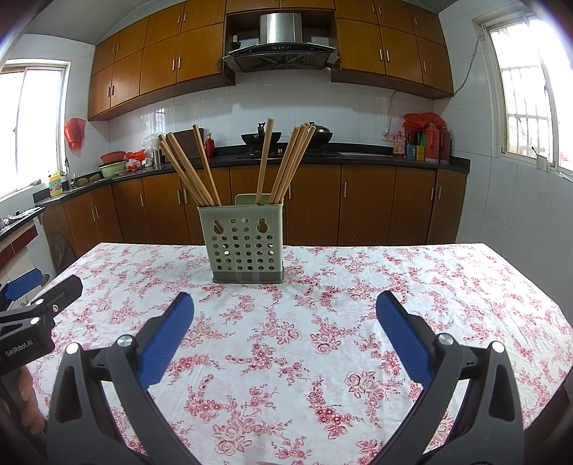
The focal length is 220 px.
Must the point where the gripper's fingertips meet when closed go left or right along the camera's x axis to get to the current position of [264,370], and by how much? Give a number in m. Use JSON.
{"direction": "left", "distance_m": 0.025}

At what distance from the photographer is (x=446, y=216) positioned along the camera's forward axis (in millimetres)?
1471

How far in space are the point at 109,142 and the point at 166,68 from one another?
49.42 inches

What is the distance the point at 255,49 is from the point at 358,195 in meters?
1.307

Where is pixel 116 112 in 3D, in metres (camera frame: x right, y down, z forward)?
(-1.759, -1.261, 1.504)

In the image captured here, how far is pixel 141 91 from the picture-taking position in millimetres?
1301

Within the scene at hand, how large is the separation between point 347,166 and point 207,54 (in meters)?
1.413

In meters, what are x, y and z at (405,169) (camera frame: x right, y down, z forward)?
(0.855, -0.458, 1.358)

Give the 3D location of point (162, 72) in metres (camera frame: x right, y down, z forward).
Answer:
(-1.029, -1.345, 1.246)

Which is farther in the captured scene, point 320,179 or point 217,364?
point 320,179

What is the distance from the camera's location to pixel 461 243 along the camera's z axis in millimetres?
1465

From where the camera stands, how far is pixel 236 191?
145.4cm

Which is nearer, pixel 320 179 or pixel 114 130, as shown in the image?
pixel 320 179

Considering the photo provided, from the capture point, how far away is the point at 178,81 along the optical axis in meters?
1.295

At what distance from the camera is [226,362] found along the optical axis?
8.64 inches

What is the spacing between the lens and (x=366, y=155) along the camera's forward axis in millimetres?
1637

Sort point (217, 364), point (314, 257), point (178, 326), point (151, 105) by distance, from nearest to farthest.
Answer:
point (178, 326) < point (217, 364) < point (314, 257) < point (151, 105)

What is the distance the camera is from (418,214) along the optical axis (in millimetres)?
1479

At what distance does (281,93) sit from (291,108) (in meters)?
0.172

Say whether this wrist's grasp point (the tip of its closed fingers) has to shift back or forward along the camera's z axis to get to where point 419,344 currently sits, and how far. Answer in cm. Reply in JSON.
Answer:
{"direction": "back", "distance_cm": 6.5}

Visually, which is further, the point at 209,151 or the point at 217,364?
the point at 209,151

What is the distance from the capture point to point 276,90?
1655 mm

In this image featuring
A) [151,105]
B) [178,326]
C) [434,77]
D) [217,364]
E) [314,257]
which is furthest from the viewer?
[151,105]

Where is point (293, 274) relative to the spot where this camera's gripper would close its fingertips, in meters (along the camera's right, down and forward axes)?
(0.012, 0.038, 0.267)

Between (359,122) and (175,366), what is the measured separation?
2.092m

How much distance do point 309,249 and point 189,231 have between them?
4.428ft

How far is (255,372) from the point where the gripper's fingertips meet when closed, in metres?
0.147
